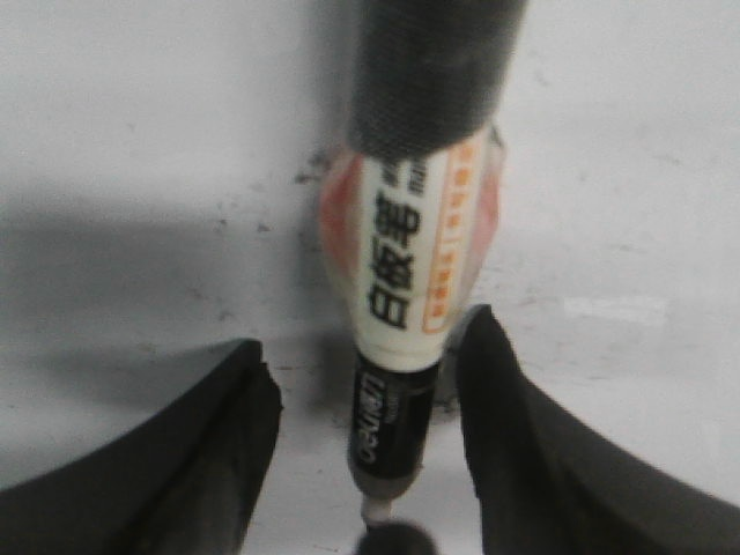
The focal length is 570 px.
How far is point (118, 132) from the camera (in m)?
0.10
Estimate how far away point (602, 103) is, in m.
0.09
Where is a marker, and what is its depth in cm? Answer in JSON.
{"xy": [409, 195], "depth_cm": 7.7}
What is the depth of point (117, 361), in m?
0.13
